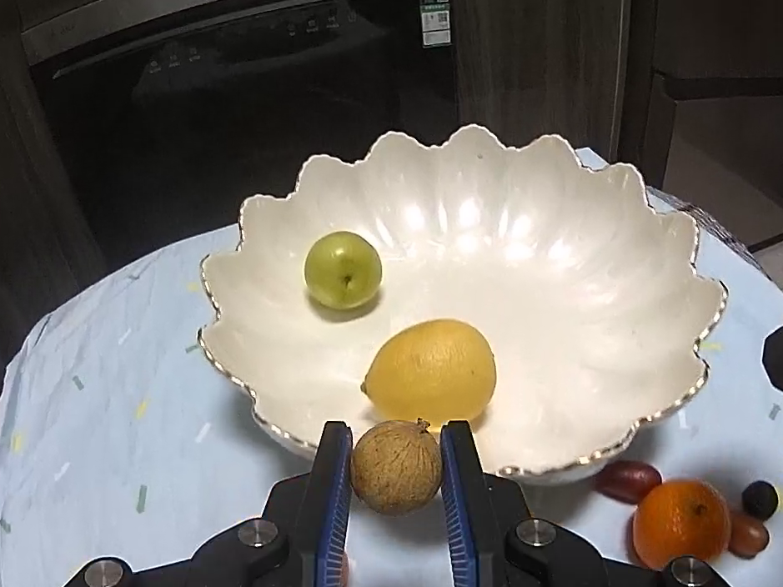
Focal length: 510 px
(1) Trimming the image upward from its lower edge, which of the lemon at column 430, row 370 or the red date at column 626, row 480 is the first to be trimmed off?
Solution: The red date
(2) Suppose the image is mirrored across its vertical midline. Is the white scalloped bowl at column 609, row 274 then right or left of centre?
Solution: Left
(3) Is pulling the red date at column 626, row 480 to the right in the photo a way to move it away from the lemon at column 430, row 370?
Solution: Yes
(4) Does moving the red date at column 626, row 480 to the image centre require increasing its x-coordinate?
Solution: No
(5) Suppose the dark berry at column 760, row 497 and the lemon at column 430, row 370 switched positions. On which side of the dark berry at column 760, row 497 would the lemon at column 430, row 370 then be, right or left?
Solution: Right
